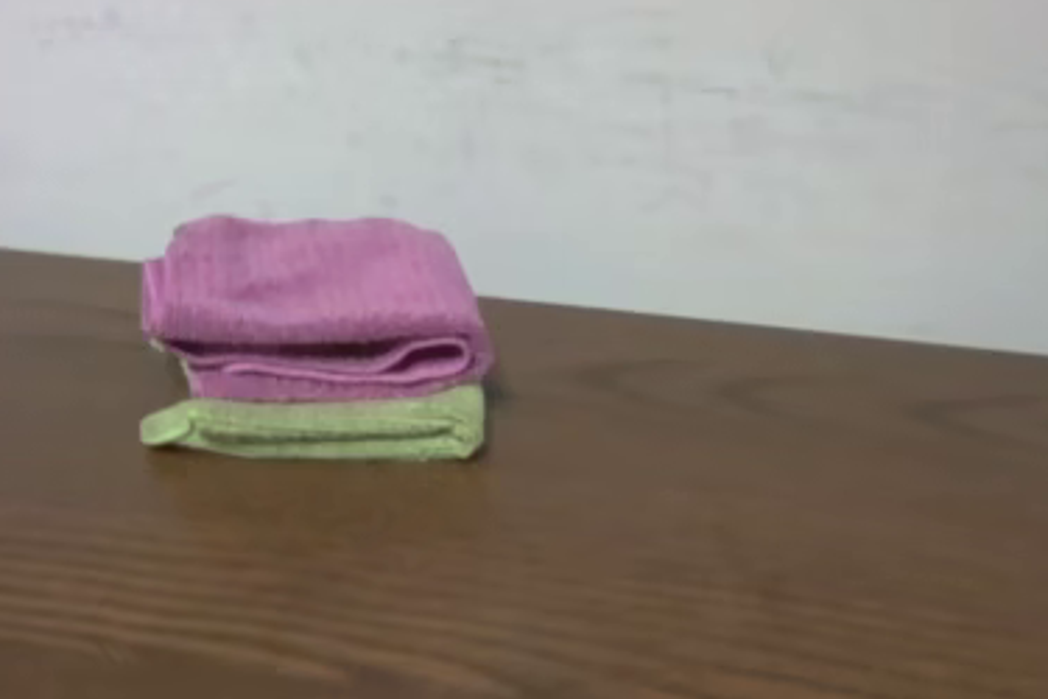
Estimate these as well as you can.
Suppose the purple cloth located at (308, 311) and a cup placed at the exact middle of the image trade positions. Which way does the purple cloth located at (308, 311) travel, right or left? Answer in JSON. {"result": "right"}
Which side of the image centre has room free of the purple cloth located at (308, 311), left or right? Answer in JSON. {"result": "right"}
